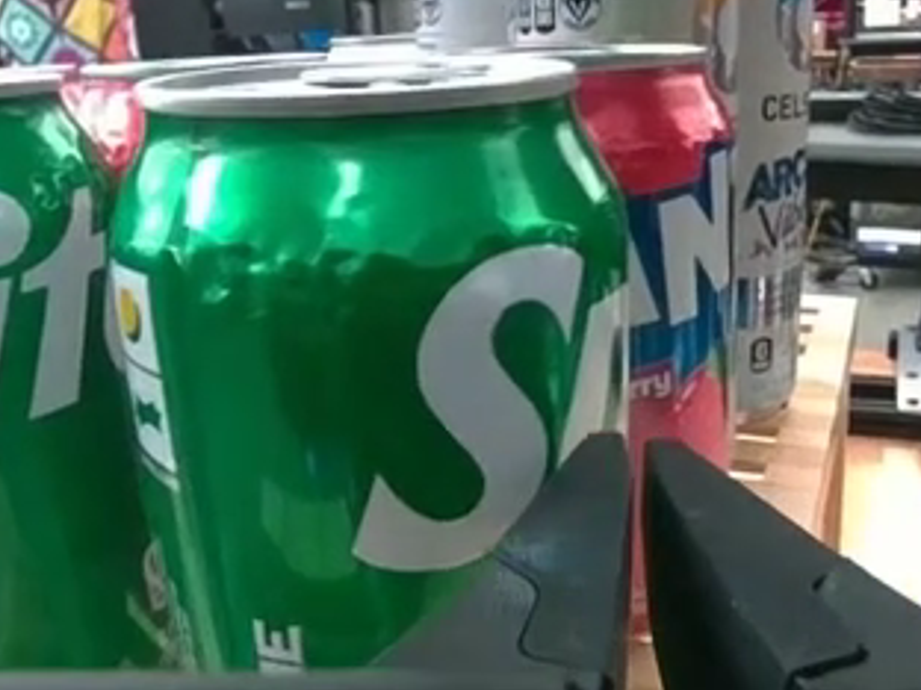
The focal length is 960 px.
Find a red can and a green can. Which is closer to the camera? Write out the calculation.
Red can: pixel (647, 107), depth ≈ 16.9 cm
Green can: pixel (373, 222), depth ≈ 9.9 cm
Compare the depths: 9.9 < 16.9
Closer to the camera: green can
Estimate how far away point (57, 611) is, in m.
0.15
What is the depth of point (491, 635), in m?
0.06
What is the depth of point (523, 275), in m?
0.10
